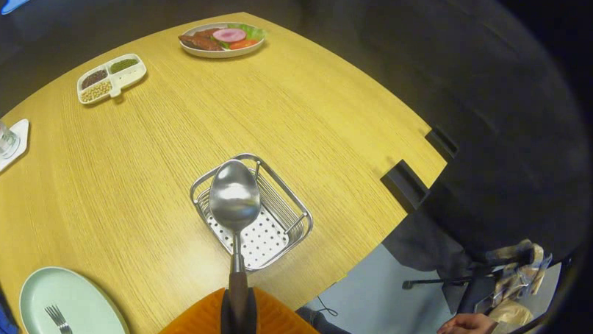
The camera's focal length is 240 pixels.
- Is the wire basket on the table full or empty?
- The wire basket looks empty.
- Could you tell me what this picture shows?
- A gripper holds a metal spoon above a small wire basket on a wooden table, with a plate of food, a divided dish and a pale green plate around it.
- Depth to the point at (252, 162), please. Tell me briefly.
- The point at (252, 162) is at a depth of 328 mm.
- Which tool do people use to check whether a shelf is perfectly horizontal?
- A spirit level
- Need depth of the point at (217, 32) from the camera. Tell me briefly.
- The z-distance from the camera to the point at (217, 32) is 502 mm.
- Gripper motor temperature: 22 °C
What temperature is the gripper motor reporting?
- The gripper motor is reporting 22 °C.
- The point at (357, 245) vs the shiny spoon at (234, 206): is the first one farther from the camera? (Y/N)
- Y.
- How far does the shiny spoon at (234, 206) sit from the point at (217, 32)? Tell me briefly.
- The distance of the point at (217, 32) from the shiny spoon at (234, 206) is about 581 mm.
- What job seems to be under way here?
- Putting a spoon in a basket
